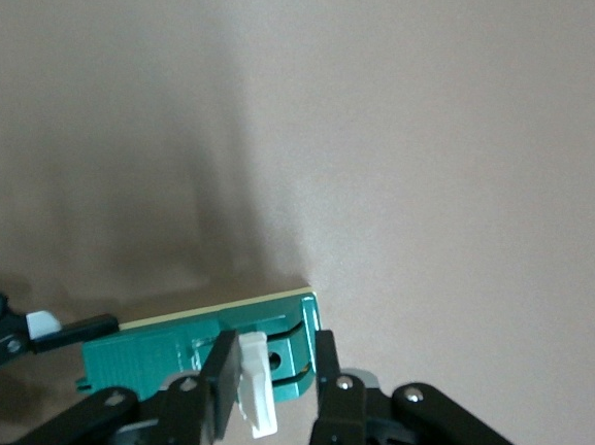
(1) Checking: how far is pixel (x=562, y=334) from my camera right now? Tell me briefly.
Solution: Looking through the camera, pixel (x=562, y=334) is about 259mm away.
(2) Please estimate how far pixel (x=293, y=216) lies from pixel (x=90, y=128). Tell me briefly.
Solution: Taking depth into account, pixel (x=293, y=216) and pixel (x=90, y=128) are 123mm apart.
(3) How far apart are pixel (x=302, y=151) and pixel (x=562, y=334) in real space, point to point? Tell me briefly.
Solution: The segment joining pixel (x=302, y=151) and pixel (x=562, y=334) has a length of 207mm.
